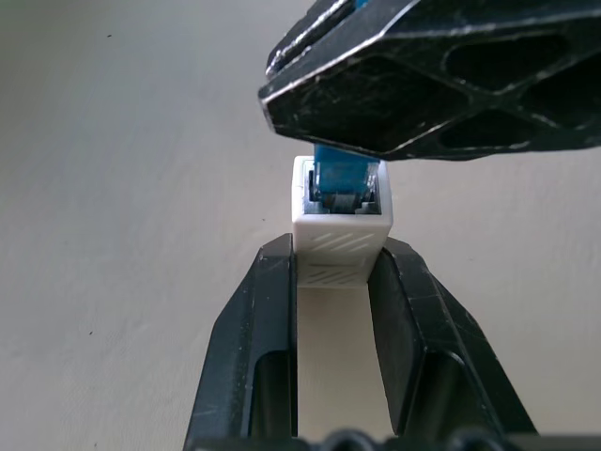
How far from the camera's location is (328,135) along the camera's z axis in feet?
0.197

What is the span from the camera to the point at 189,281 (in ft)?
0.339

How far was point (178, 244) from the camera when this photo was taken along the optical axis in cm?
10.6

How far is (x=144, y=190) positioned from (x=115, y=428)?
65 mm

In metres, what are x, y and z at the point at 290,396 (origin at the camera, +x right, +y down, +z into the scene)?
(-0.002, 0.029, 0.063)

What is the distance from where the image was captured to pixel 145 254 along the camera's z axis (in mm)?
104

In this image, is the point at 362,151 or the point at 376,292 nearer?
the point at 362,151

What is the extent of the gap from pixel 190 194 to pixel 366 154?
65 mm

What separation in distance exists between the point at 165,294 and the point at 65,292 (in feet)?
0.088

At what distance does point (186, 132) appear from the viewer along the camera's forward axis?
0.116 meters

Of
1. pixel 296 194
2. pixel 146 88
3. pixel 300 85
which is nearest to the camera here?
pixel 300 85

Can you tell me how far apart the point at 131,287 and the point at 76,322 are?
0.017m

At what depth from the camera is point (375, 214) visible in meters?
0.080

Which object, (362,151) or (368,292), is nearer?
(362,151)

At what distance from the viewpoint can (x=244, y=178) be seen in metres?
0.114

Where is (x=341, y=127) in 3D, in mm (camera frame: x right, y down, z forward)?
(6, -16, 59)

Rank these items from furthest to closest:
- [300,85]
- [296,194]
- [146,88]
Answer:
[146,88]
[296,194]
[300,85]

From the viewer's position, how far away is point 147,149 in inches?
4.42

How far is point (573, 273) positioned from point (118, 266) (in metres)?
0.140

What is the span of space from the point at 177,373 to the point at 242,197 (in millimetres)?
52

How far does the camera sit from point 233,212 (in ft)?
0.361

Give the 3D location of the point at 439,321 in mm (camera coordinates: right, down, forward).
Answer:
(24, 17, 64)
